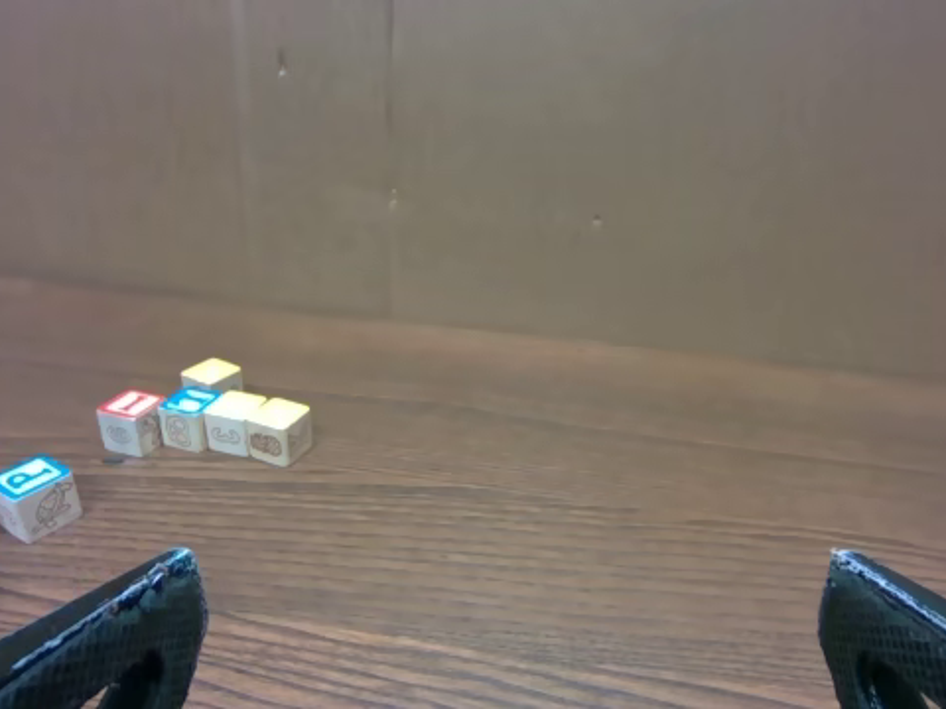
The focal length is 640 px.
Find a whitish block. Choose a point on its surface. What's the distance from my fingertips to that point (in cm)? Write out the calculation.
Where the fingertips would meet: pixel (507, 586), depth ≈ 9.5 cm
Whitish block: pixel (34, 501), depth ≈ 33.3 cm
Ahead = object depth - fingertip depth = 33.3 - 9.5 = 23.8 cm
Right of the fingertips ≈ -25.0 cm
Down from the fingertips ≈ 4.4 cm
Total distance = √(ahead² + right² + down²) = √(23.8² + (-25.0)² + 4.4²) = 34.8 cm
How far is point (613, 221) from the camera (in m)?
0.577
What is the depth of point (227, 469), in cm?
41.0
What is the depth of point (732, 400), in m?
0.544
